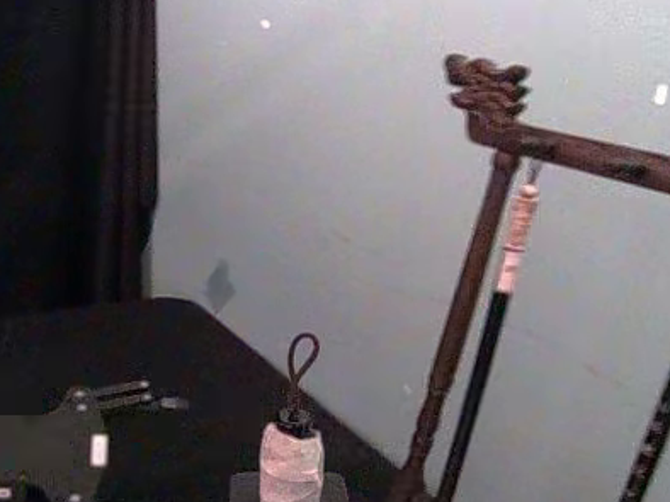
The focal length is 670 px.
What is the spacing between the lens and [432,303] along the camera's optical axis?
22.84 inches

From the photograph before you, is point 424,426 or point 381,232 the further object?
point 381,232

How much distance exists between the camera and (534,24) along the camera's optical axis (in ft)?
1.58

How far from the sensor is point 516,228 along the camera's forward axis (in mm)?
310

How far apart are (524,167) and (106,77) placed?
2.032 ft

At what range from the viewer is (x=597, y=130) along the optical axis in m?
0.46

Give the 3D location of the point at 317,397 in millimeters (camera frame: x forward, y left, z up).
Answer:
(717, 20, -158)

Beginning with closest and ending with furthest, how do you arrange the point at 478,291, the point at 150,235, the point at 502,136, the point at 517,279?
the point at 502,136 < the point at 478,291 < the point at 517,279 < the point at 150,235

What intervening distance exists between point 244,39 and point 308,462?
68.3 cm

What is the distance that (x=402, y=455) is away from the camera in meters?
0.62

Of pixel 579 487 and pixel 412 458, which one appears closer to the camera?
pixel 412 458

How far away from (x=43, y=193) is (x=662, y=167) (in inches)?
32.83

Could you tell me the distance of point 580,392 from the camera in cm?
48.4

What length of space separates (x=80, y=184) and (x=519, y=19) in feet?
2.20

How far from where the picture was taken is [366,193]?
62.9cm

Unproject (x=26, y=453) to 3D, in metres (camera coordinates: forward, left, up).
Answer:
(0.351, 0.171, -0.113)

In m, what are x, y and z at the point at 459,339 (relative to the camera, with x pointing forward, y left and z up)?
(0.353, -0.063, -0.046)

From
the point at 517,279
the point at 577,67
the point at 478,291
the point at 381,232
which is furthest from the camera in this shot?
the point at 381,232

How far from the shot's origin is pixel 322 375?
0.71 meters

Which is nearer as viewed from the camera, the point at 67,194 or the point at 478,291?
the point at 478,291

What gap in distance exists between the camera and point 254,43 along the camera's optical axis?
0.74m

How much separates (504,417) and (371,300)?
165mm

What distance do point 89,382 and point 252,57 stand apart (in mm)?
394
